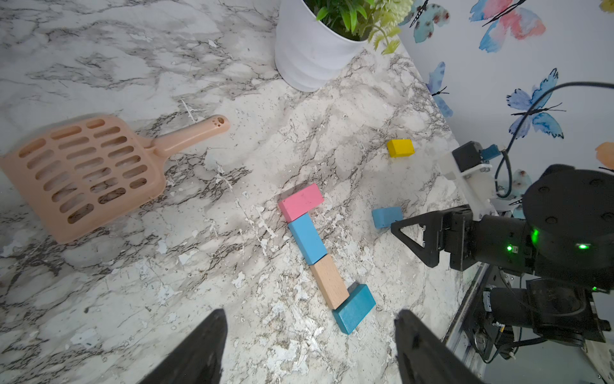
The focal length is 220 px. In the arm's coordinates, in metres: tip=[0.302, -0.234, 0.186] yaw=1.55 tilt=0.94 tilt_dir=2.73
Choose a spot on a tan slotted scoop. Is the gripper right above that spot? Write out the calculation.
Tan slotted scoop: at (86, 173)
Spot straight below the gripper: (237, 299)
Offset right in the image ~ -0.147 m
Offset up in the image ~ 0.101 m
Image right, in the arm's axes = (cos(yaw), sin(yaw)) = (cos(1.55), sin(1.55)) = (0.021, 1.000)
Image up, in the arm's axes = (-sin(yaw), cos(yaw)) = (-1.000, 0.021)
Move = offset right * image right + offset up * image up = -0.147 * (0.021, 1.000) + 0.101 * (-1.000, 0.021) = (-0.104, -0.145) m
Target = tip + move = (0.302, -0.234) + (-0.104, -0.145) = (0.198, -0.379) m
Distance to move = sqrt((-0.104)**2 + (-0.145)**2) = 0.178 m
Lined up (within 0.02 m)? 0.178 >= 0.02, so no
